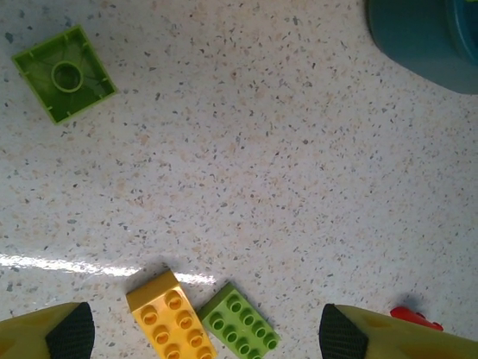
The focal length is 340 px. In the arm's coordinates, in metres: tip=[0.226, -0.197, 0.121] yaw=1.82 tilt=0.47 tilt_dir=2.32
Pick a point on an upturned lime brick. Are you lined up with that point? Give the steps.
Upturned lime brick: pixel (64, 73)
Spot straight below the gripper: (129, 213)
Offset right in the image: about -0.028 m
Offset up in the image: about 0.073 m
Image right, in the arm's axes = (cos(yaw), sin(yaw)) = (cos(1.82), sin(1.82)) = (-0.247, 0.969)
Image up, in the arm's axes = (-sin(yaw), cos(yaw)) = (-0.969, -0.247)
Move = offset right * image right + offset up * image up = -0.028 * (-0.247, 0.969) + 0.073 * (-0.969, -0.247) = (-0.064, -0.045) m
Target = tip + move = (0.226, -0.197) + (-0.064, -0.045) = (0.162, -0.242) m
Distance to move = sqrt((-0.064)^2 + (-0.045)^2) = 0.078 m
Lined up (within 0.02 m)? 0.078 >= 0.02, so no
